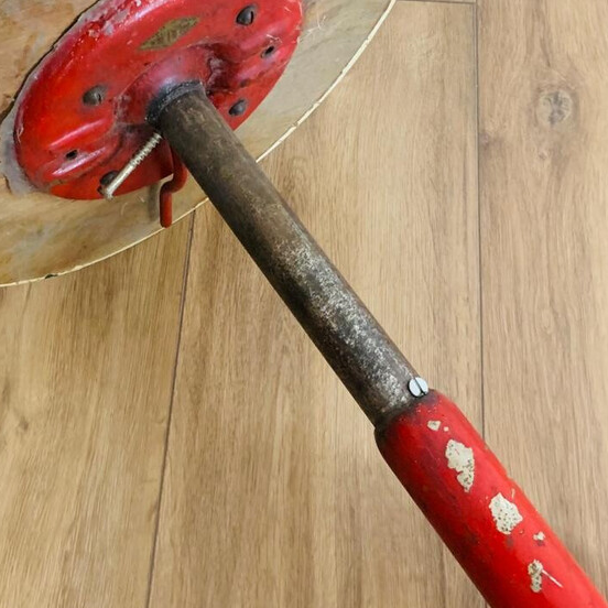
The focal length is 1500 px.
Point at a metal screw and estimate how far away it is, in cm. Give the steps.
Position in the image: (125, 173)
Opposite edges: (100, 194), (160, 134)
Size in the image = √((160 - 100)² + (194 - 134)²) = 85 px
Real size ≈ 4.2 cm
Distance = focal length · real size / size in the image = 1500 · 4.2 / 85 = 74.1 cm
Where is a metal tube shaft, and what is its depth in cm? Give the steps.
Position in the image: (285, 253)
Opposite edges: (170, 91), (401, 409)
Size in the image = √((401 - 170)² + (409 - 91)²) = 393 px
Real size ≈ 17.5 cm
Distance = focal length · real size / size in the image = 1500 · 17.5 / 393 = 66.8 cm
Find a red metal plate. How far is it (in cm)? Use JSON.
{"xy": [151, 55], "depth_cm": 68.5}
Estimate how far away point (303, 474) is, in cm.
83.8
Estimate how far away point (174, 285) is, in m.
0.896
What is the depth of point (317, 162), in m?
0.934
